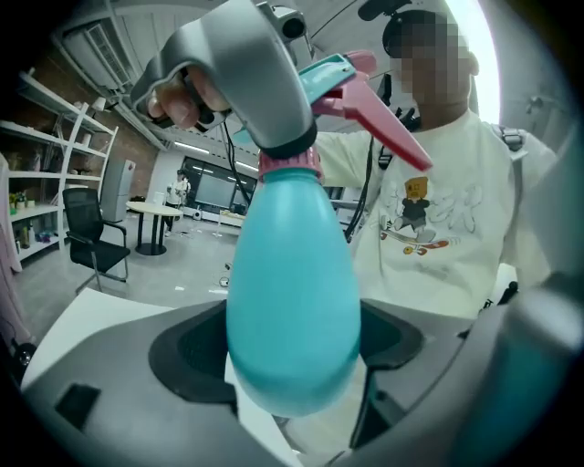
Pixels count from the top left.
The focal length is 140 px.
distance camera the spot at pixel x=337, y=286
Answer: About 0.063 meters.
Which is farther out, the spot at pixel x=187, y=345 or the spot at pixel x=170, y=288?
Answer: The spot at pixel x=170, y=288.
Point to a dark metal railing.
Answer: No dark metal railing in view, so I can't say.
